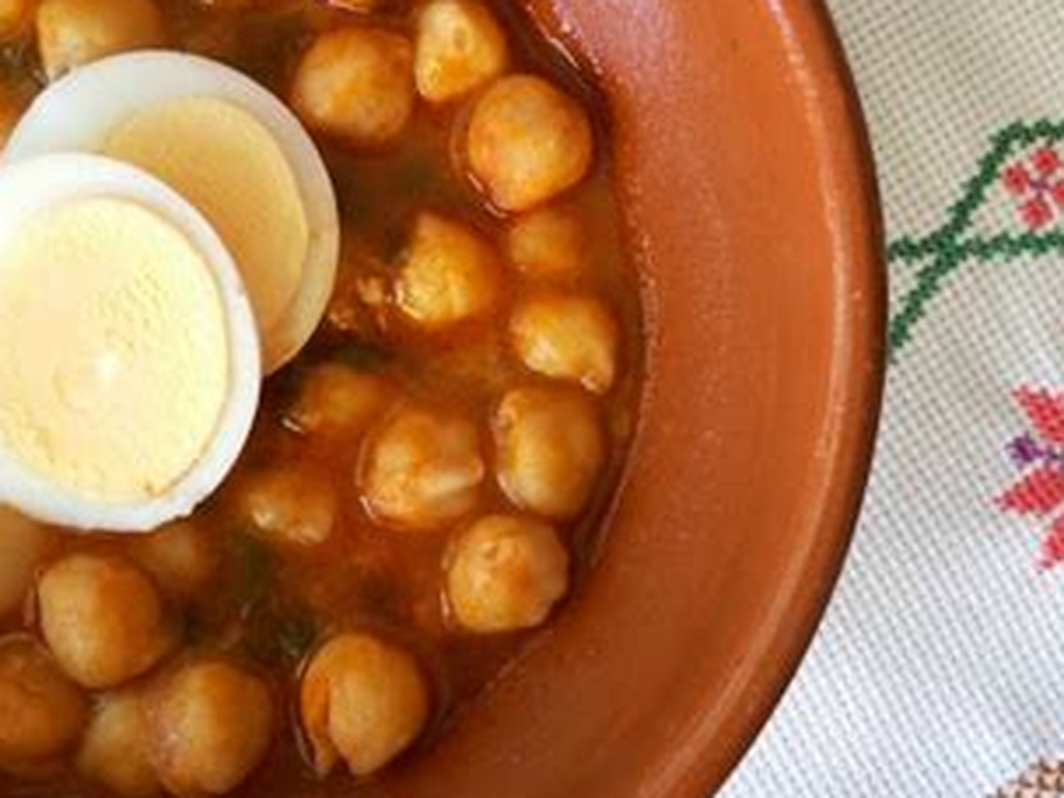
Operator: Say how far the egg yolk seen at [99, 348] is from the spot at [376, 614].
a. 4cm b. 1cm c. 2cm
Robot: a.
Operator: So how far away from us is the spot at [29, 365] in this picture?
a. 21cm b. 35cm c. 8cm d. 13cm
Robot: b.
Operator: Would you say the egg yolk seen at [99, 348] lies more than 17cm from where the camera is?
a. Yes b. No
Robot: a.
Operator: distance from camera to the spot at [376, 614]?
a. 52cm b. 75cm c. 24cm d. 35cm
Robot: d.
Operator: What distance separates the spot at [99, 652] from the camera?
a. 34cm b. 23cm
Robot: a.
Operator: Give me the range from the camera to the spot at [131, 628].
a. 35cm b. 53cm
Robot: a.
